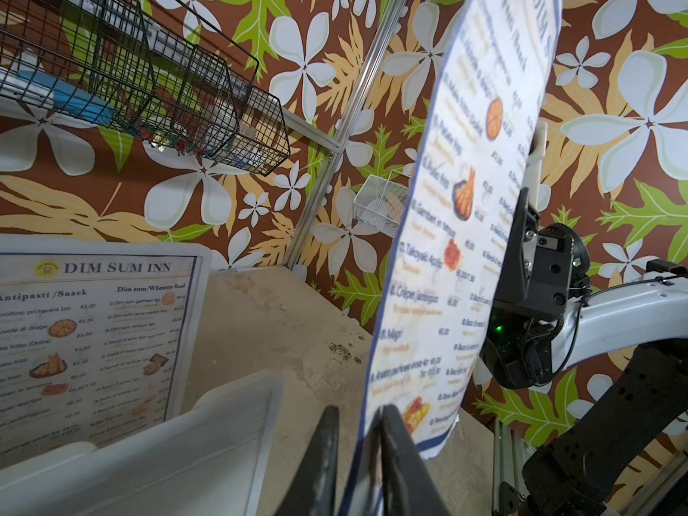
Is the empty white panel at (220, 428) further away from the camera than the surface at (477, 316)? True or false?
true
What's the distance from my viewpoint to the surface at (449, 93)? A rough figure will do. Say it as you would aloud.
eight centimetres
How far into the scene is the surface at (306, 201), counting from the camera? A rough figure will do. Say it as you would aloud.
ninety-three centimetres
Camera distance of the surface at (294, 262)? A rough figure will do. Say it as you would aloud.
ninety-nine centimetres
